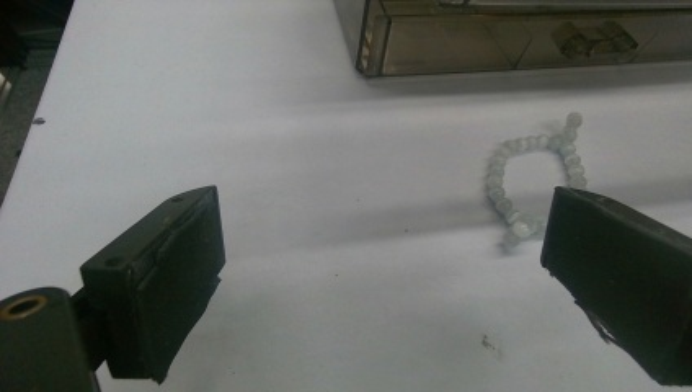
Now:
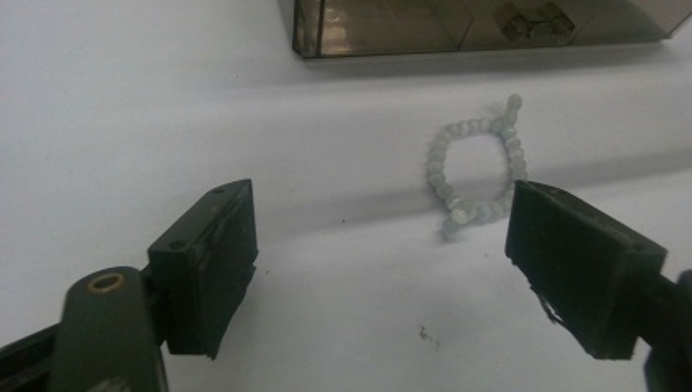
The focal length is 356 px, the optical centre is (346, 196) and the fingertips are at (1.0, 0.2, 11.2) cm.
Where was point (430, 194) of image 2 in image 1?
[489, 208]
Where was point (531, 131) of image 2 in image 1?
[592, 149]
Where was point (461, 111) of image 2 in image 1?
[519, 128]
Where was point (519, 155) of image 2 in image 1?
[579, 172]
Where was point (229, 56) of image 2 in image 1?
[296, 74]
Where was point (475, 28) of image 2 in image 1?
[533, 47]
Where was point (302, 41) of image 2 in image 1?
[366, 61]
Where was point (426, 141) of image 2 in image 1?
[484, 156]
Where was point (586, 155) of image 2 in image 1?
[651, 174]
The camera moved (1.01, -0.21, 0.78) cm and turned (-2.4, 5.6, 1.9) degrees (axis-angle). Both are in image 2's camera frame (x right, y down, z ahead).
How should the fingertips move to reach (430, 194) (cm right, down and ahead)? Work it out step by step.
In image 1: (489, 208)
Lens distortion: small
With the camera's turn undone = (489, 208) rotated by (2.4, -5.6, -1.9) degrees = (450, 189)
Parallax in x = 450 − 430 = 20 px
Pixels from centre = 450 − 346 = 104 px
Depth = (focal length × move right − pixels from centre × move ahead) ÷ parallax = (356 × 1.01 − 104 × 0.78) ÷ 20 = (359.56 − 81.12) ÷ 20 = 278.44 ÷ 20 = 13.9 cm
Right of the camera = (x − centre x) × depth ÷ focal length = (430 − 346) × 13.9 ÷ 356 = 3.3 cm
Down from the camera = (y − centre y) × depth ÷ focal length = (194 − 196) × 13.9 ÷ 356 = -0.1 cm
Offset = (right, down, depth) − fingertips = (3.3, -0.1, 13.9) − (1.0, 0.2, 11.2) = (2.3, -0.3, 2.7) cm
Is that point where the fingertips would close? no
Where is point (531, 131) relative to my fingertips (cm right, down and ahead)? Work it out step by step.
In image 1: (592, 149)
Lens distortion: small, but the point shifts too little to triangulate reliably
Estimated depth ≈ 15.8 cm
Right of the camera = (x − centre x) × depth ÷ focal length = (531 − 346) × 15.8 ÷ 356 = 8.2 cm
Down from the camera = (y − centre y) × depth ÷ focal length = (131 − 196) × 15.8 ÷ 356 = -2.9 cm
Offset = (right, down, depth) − fingertips = (8.2, -2.9, 15.8) − (1.0, 0.2, 11.2) = (7.2, -3.1, 4.6) cm
Is that point where the fingertips would close? no
